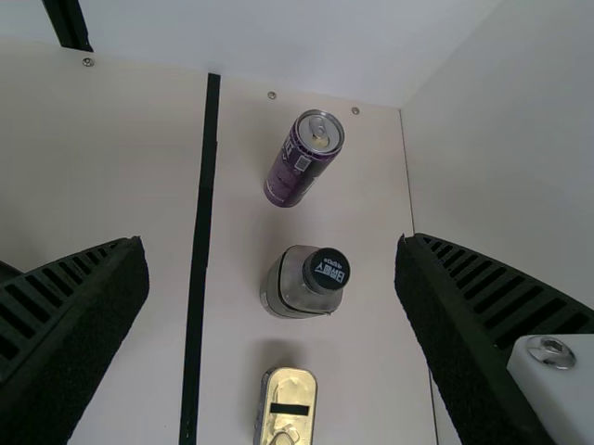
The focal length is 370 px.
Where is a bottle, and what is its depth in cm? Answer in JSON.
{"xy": [303, 283], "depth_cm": 33.1}
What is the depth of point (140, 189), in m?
0.459
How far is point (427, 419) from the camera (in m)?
0.471
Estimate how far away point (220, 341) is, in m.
0.429
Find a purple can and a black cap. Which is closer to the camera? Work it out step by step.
Purple can: at (314, 141), depth ≈ 37.7 cm
Black cap: at (327, 268), depth ≈ 31.8 cm
Comparison: 31.8 < 37.7
Closer: black cap
